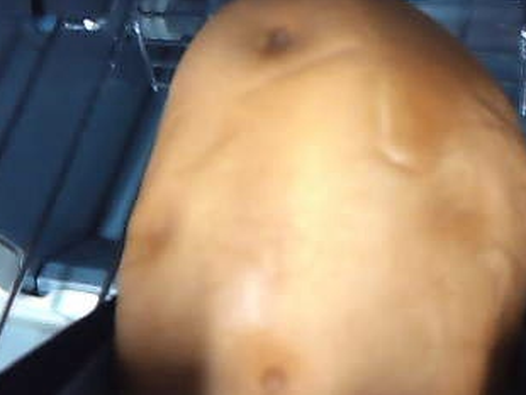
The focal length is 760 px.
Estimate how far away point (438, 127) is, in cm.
9.0
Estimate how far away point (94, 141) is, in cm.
22.8
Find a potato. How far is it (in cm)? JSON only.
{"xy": [324, 263], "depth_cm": 8.3}
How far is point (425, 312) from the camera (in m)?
0.087
